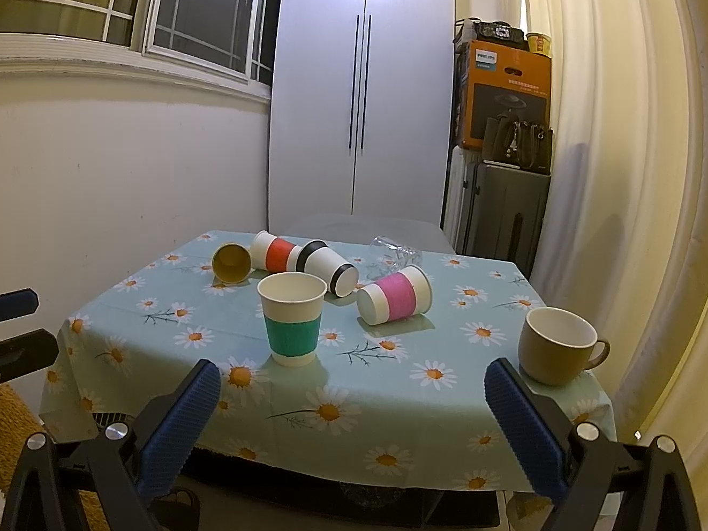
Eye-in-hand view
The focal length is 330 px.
[request] In this image, which is closer: the teal-sleeved paper cup at x=293, y=319 or the pink-sleeved cup at x=396, y=295?
[reply] Looks like the teal-sleeved paper cup.
[request] In this image, which is closer: the daisy tablecloth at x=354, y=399 or the red-sleeved cup at x=275, y=252?
[reply] Looks like the daisy tablecloth.
[request] In this image, which is closer: the wardrobe or the black-banded cup at x=330, y=266?
[reply] Looks like the black-banded cup.
[request] In this image, which is closer: the brown mug or the plain brown cup at x=231, y=263?
[reply] Looks like the brown mug.
[request] Width of the pink-sleeved cup at x=396, y=295 please. In cm, please. A rough figure will do.
[reply] roughly 7 cm
[request] length the pink-sleeved cup at x=396, y=295 please
In cm, please. A rough figure will do.
[reply] I'd say 11 cm.
